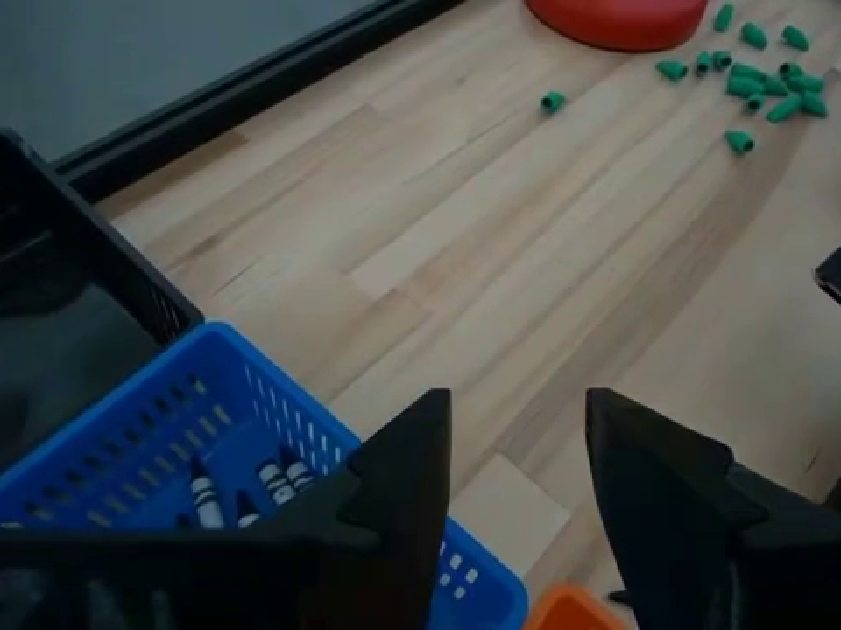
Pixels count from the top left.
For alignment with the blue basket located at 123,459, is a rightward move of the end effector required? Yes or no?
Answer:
no
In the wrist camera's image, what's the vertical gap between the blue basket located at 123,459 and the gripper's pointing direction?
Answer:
0.065 m down
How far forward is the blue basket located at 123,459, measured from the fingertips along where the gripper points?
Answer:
roughly 0.082 m
